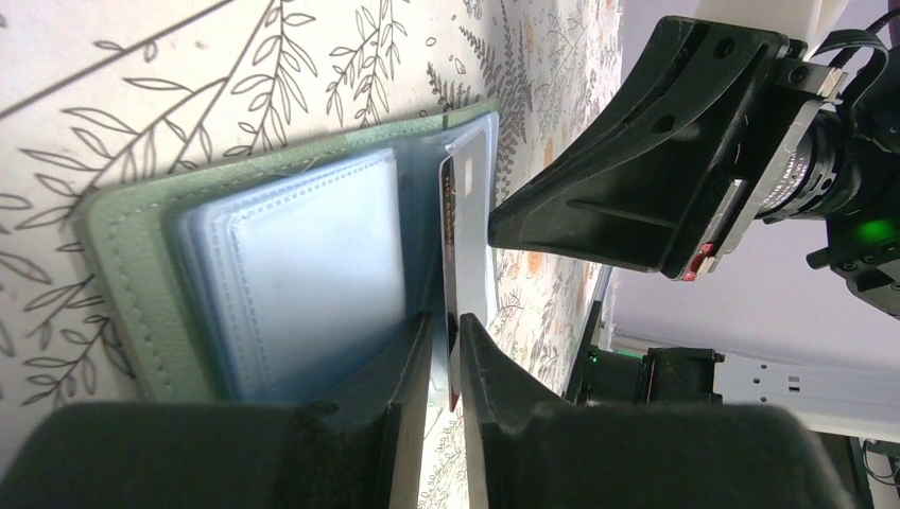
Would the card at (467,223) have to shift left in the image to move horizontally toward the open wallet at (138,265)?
Yes.
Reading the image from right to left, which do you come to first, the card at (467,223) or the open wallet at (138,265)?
The card.
